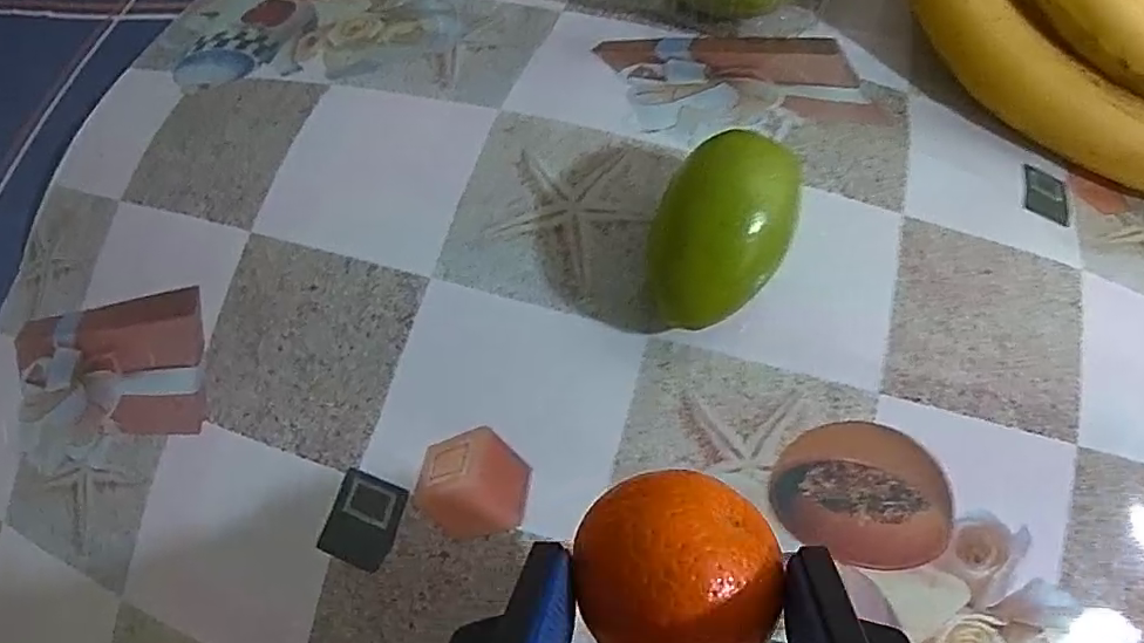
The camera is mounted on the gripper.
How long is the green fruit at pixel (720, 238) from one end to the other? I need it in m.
0.056 meters.
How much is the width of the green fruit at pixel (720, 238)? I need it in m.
0.035 meters.
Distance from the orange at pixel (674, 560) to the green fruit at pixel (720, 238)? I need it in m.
0.094 meters.
